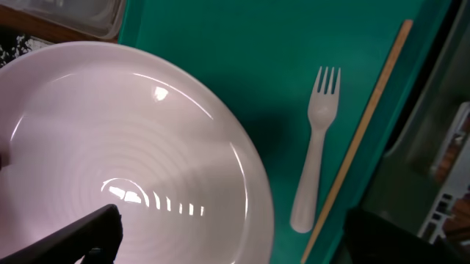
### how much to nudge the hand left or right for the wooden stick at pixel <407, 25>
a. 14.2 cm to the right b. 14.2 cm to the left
a

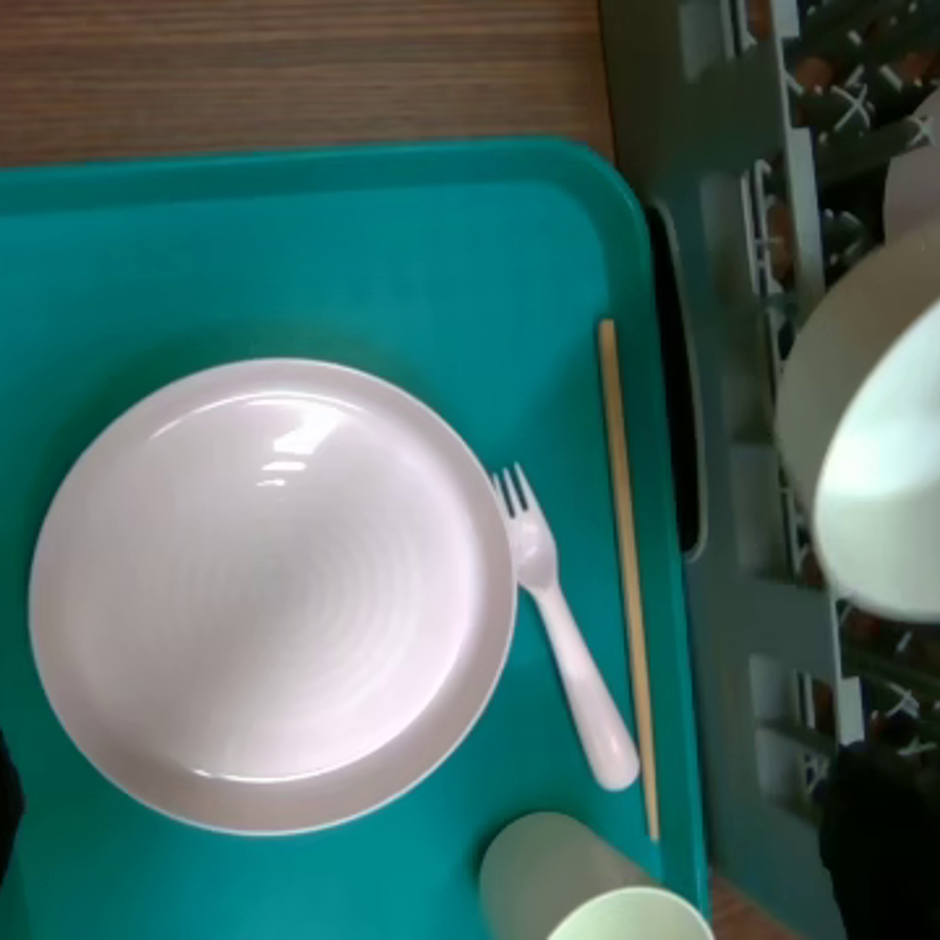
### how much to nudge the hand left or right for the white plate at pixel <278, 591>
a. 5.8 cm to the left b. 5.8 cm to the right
a

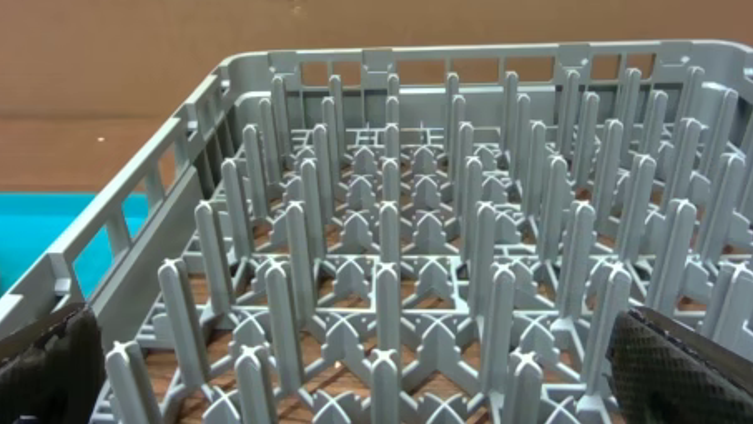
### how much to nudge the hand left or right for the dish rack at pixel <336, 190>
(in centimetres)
1.9 cm to the left

